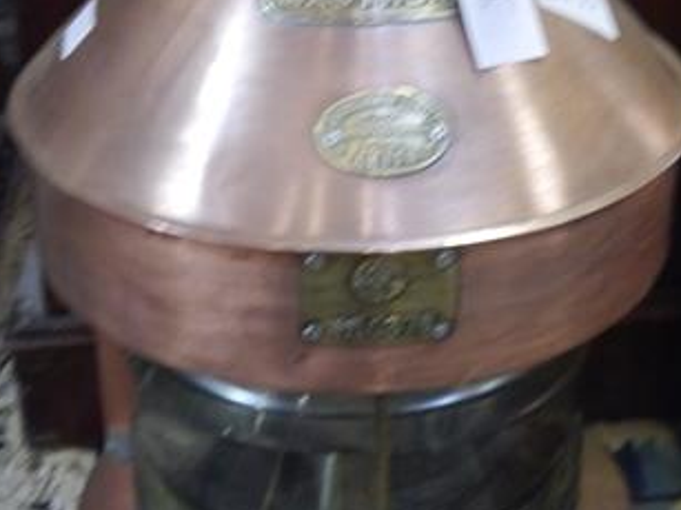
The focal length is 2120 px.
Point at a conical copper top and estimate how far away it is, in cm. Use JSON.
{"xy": [336, 89], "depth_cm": 87.4}
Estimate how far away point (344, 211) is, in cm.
85.3
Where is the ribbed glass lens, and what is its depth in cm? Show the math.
Position in the image: (356, 493)
Endpoints: (138, 493), (573, 493)
Apparent size = 573 - 138 = 435 px
Actual size ≈ 20.7 cm
Depth = focal length * actual size / apparent size = 2120 * 20.7 / 435 = 100.9 cm
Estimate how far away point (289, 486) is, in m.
1.018
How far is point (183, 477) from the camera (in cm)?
103.1
